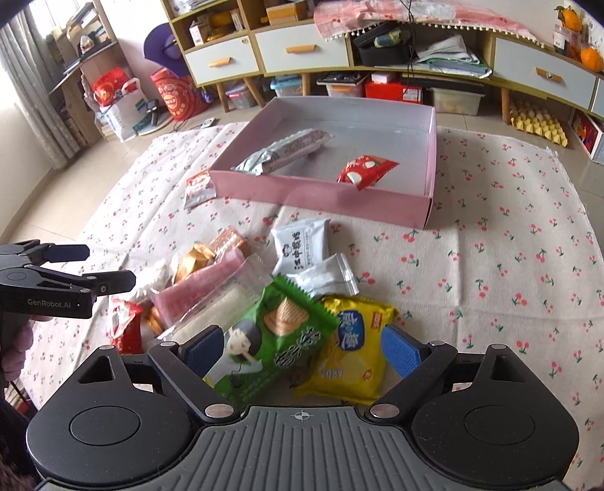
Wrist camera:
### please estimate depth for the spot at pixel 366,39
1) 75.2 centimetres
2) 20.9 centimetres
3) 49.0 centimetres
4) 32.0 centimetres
1

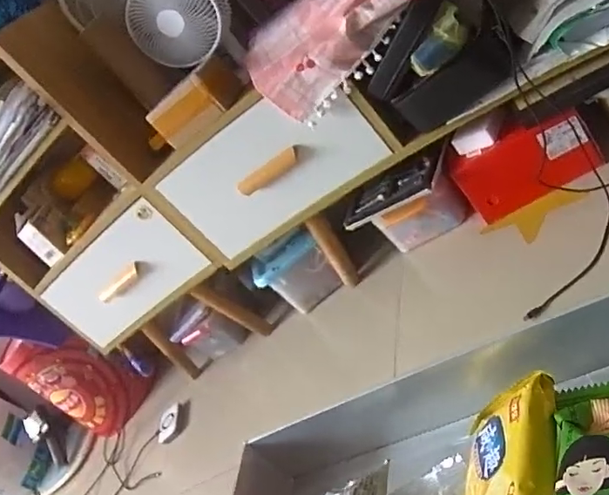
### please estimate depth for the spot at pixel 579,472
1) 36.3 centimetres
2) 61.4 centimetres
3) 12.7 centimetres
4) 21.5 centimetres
4

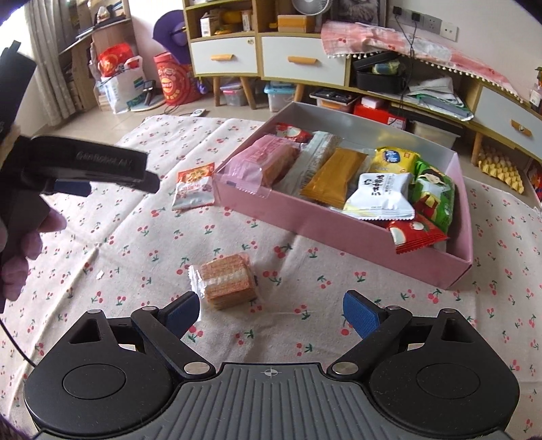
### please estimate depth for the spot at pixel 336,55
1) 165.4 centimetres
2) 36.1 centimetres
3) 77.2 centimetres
3

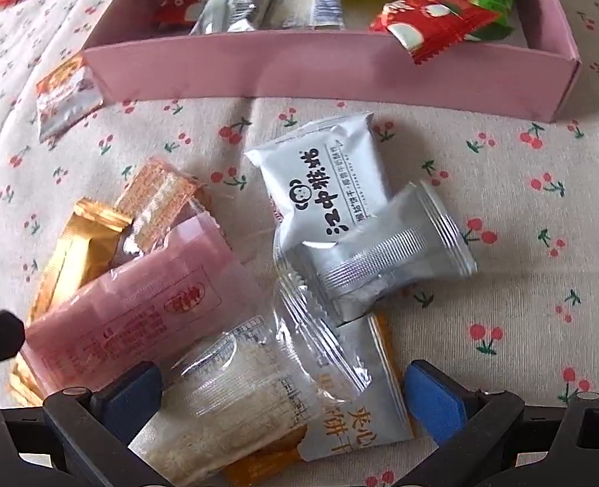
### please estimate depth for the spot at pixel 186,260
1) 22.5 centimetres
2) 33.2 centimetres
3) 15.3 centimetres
3

